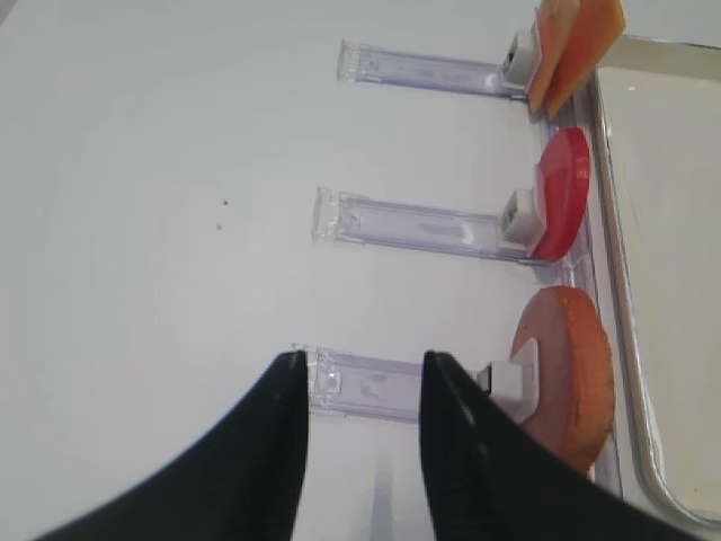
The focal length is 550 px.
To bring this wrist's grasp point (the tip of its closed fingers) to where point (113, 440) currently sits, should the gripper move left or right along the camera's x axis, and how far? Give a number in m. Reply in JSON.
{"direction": "left", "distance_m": 0.134}

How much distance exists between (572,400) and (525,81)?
28.8 centimetres

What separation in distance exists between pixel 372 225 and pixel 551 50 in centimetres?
18.1

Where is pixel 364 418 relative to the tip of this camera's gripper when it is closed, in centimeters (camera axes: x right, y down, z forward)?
(0.1, 7.0, 19.2)

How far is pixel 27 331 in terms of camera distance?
326 millimetres

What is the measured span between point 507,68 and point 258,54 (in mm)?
201

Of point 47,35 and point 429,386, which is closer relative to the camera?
point 429,386

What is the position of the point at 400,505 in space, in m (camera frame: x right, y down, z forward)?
(0.020, 0.136, 0.292)

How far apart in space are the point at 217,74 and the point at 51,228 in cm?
17.0

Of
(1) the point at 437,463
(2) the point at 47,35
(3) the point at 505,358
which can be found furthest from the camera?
(2) the point at 47,35

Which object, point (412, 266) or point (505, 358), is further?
point (412, 266)

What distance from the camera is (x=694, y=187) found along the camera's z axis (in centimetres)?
41.0

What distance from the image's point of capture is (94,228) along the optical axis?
0.363m

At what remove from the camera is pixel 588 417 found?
9.01 inches

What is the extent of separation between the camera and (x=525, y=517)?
0.202 feet

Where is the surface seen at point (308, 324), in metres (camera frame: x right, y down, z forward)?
(-0.033, 0.048, 0.339)

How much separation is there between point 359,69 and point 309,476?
0.311 metres

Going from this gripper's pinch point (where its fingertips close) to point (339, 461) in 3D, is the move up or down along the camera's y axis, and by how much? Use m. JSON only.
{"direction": "down", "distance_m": 0.089}

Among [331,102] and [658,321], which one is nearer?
[658,321]

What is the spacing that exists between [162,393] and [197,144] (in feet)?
0.592

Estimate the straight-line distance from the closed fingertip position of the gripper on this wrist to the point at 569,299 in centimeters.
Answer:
16.6

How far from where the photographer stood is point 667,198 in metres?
0.404

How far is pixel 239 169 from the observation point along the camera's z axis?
394 millimetres

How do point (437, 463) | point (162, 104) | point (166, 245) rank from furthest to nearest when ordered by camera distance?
point (162, 104)
point (166, 245)
point (437, 463)

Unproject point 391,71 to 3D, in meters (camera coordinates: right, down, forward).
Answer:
(0.025, -0.143, 0.453)

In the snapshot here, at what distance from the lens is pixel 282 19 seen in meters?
0.477

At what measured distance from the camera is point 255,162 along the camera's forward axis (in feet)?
1.304
